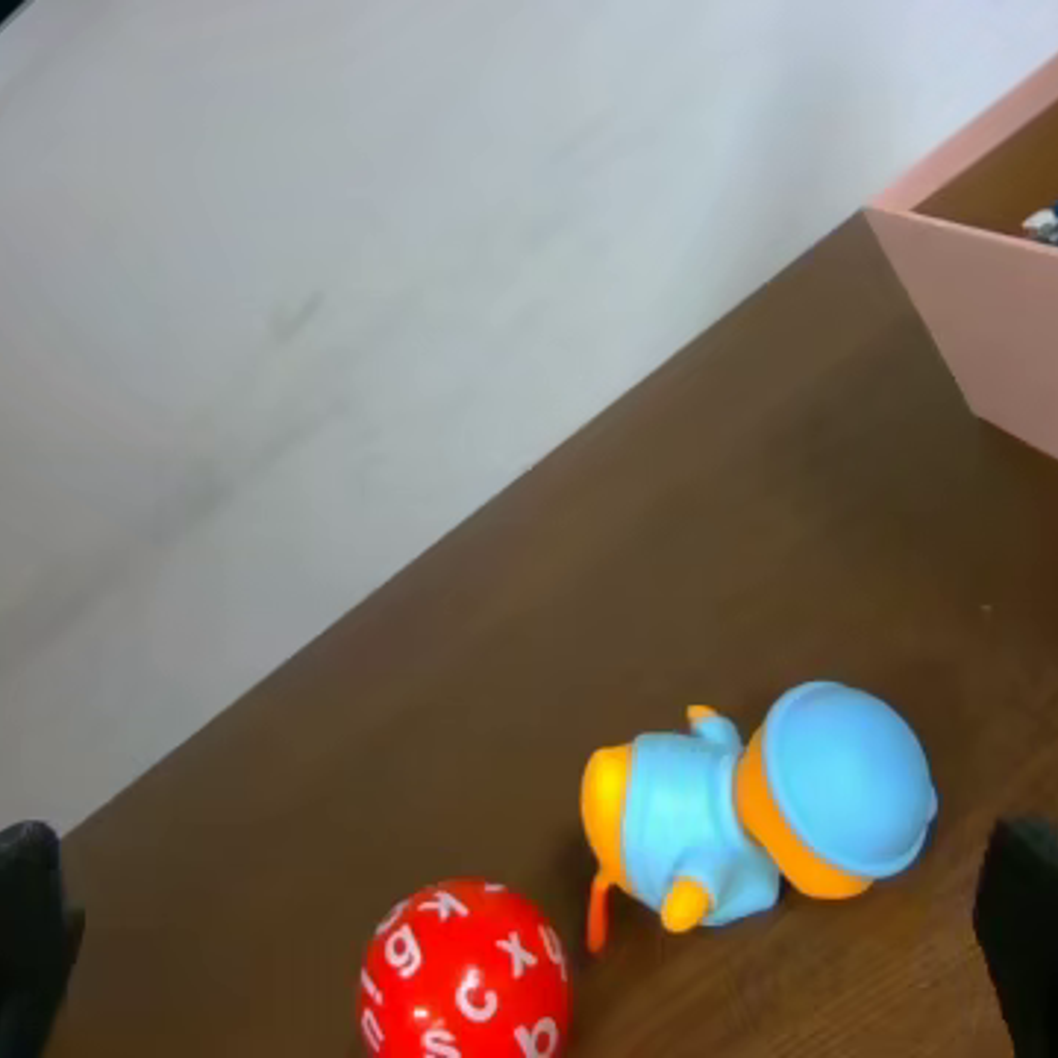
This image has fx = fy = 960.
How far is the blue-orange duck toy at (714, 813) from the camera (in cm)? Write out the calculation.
True size ~ 10.1 cm
Endpoints: (590, 840), (926, 769)
Apparent size = sqrt((926 - 590)**2 + (840 - 769)**2) = 343 px
Distance = focal length * true size / apparent size = 960 * 10.1 / 343 = 28.3 cm
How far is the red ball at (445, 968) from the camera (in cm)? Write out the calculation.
True size ~ 5.8 cm
Endpoints: (365, 968), (565, 968)
Apparent size = 565 - 365 = 200 px
Distance = focal length * true size / apparent size = 960 * 5.8 / 200 = 27.8 cm
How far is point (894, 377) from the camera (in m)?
0.447
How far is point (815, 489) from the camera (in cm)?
42.2
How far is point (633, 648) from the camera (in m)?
0.423
